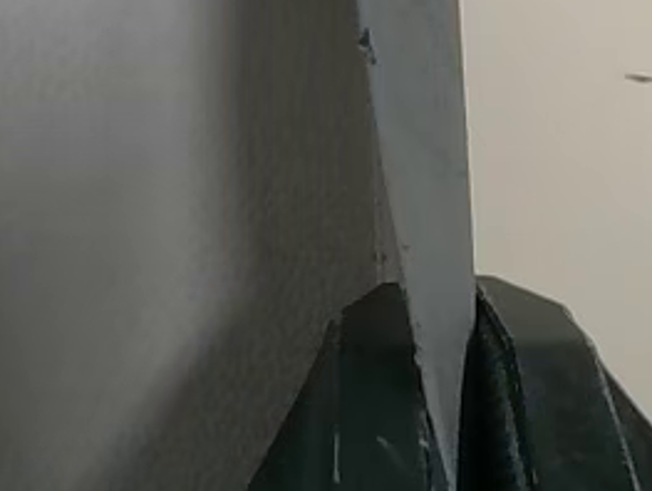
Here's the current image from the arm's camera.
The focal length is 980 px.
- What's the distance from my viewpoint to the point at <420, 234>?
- 0.076 metres
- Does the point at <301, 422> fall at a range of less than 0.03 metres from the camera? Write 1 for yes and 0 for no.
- 0
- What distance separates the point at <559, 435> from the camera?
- 0.067 metres
